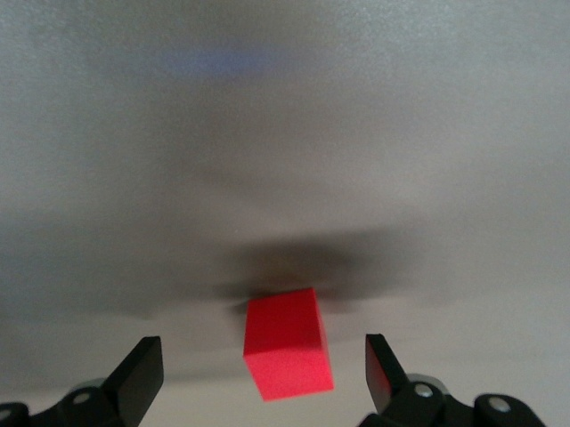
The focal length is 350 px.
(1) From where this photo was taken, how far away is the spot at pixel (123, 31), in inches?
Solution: 4.5
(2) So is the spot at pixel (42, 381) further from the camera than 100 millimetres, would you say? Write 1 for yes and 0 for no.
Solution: 1
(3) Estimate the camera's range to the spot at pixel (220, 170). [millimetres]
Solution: 139
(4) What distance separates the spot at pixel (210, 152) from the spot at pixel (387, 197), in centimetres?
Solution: 7.6
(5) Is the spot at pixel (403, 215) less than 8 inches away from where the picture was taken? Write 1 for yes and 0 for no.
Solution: 1
